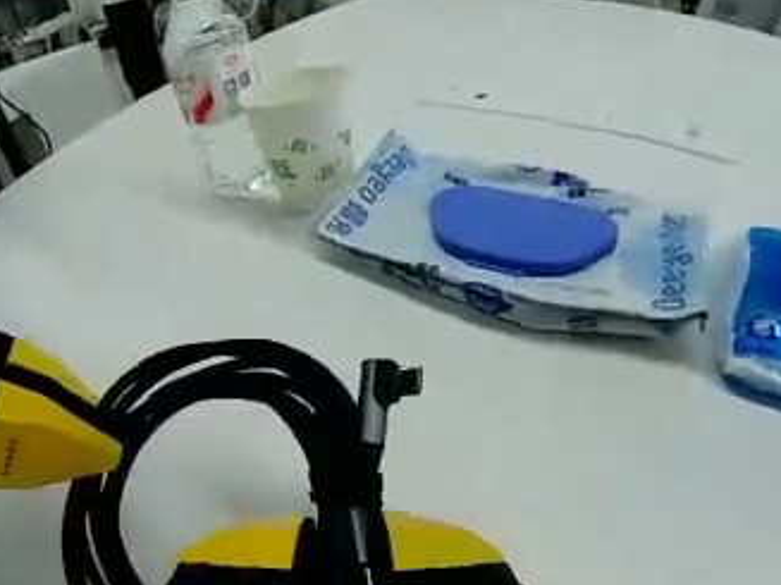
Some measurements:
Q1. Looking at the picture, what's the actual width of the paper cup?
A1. My estimate is 6.0 cm.

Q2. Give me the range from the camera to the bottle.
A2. Somewhere near 32.5 cm.

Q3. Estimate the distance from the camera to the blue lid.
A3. Maybe 27.9 cm.

